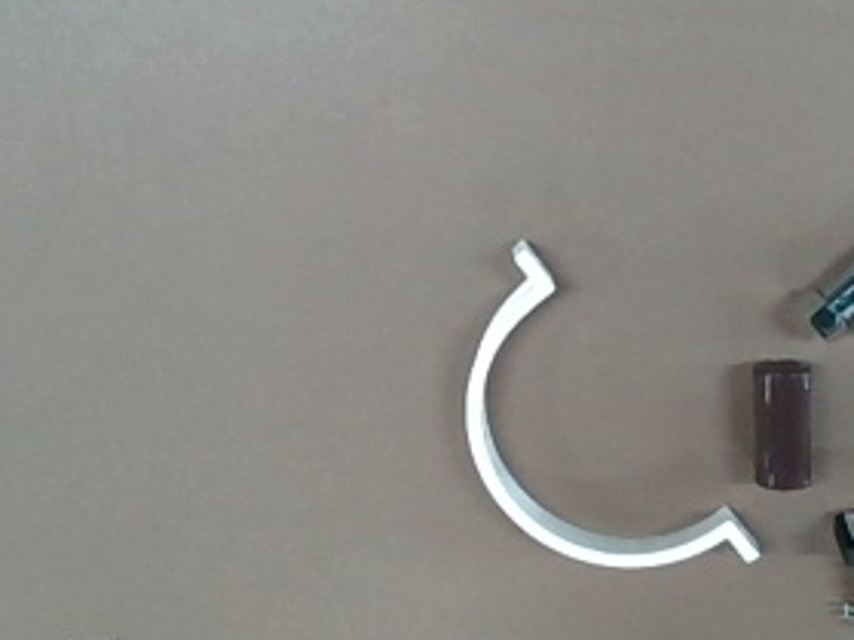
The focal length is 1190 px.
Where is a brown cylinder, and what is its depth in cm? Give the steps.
Position in the image: (782, 384)
Edge pixels: (780, 359), (780, 488)
Size in pixels = 488 - 359 = 129 px
Physical size ≈ 6.5 cm
Depth = focal length × physical size / size in pixels = 1190 × 6.5 / 129 = 60.0 cm
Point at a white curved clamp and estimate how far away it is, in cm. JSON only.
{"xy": [625, 552], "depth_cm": 60.7}
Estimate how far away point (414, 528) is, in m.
0.63
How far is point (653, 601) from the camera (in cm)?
63.3
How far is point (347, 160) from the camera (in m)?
0.60
